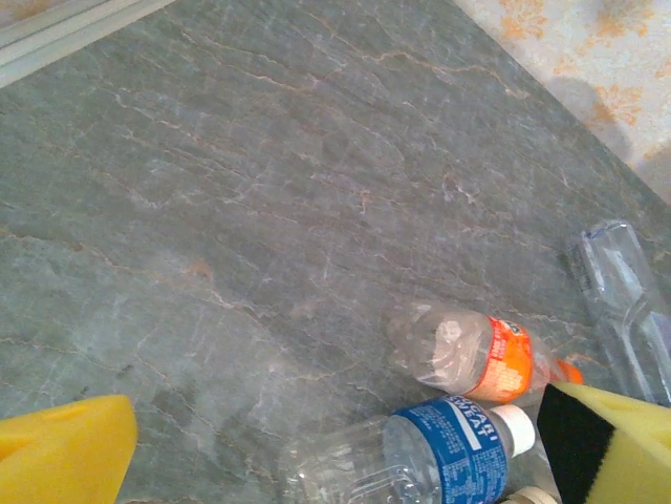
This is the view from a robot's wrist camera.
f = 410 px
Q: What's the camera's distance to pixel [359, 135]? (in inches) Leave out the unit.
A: 14.0
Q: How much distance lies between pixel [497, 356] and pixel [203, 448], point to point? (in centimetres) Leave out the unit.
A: 18.6
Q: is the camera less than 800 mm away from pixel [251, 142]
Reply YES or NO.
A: YES
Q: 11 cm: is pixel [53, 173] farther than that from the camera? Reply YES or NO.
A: YES
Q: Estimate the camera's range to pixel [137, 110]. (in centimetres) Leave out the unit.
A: 29.1
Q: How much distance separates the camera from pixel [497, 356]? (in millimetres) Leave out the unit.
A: 259
